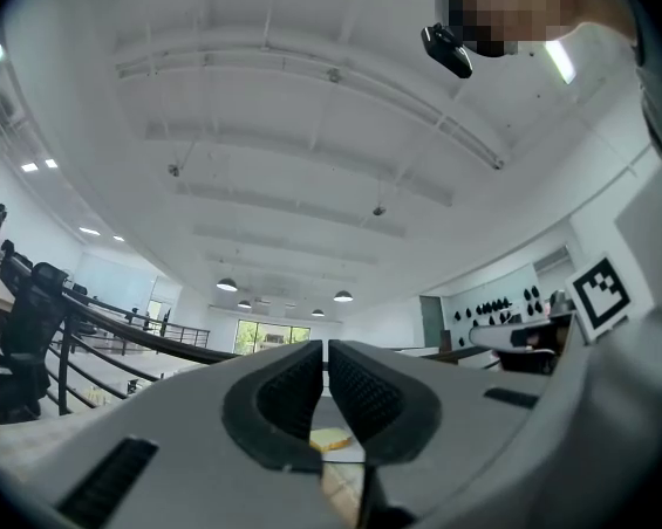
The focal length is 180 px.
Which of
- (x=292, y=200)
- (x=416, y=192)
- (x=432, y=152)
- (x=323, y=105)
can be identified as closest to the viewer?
(x=323, y=105)

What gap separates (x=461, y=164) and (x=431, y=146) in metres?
0.675

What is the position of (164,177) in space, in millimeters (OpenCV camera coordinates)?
(-3347, -1704, 2456)

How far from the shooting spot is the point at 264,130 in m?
2.020

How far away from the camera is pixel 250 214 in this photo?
3.791 m

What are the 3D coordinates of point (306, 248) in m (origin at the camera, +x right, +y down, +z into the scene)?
(-0.700, -0.448, 4.973)

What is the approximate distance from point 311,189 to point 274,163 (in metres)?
0.823

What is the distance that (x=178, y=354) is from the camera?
2.357 feet

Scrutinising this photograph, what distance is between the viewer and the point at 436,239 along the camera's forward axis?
3.527 meters

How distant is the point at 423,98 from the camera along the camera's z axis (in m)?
1.375

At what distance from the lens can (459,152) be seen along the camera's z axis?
2080mm

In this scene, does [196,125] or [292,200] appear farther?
[292,200]

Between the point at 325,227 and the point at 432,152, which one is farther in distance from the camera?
the point at 325,227

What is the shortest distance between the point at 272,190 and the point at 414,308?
4.430 meters

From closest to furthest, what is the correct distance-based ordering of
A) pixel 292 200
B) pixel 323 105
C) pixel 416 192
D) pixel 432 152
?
pixel 323 105 → pixel 432 152 → pixel 416 192 → pixel 292 200

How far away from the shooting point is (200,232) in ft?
13.598

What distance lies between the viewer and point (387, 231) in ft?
13.595

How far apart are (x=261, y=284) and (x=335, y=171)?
549.0 cm

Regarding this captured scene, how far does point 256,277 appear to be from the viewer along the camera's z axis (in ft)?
20.613

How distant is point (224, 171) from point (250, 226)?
5.476ft

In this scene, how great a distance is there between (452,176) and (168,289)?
7.914 metres

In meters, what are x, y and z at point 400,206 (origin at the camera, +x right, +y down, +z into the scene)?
(1.448, -1.190, 3.433)

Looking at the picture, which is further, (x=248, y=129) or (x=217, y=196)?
(x=217, y=196)
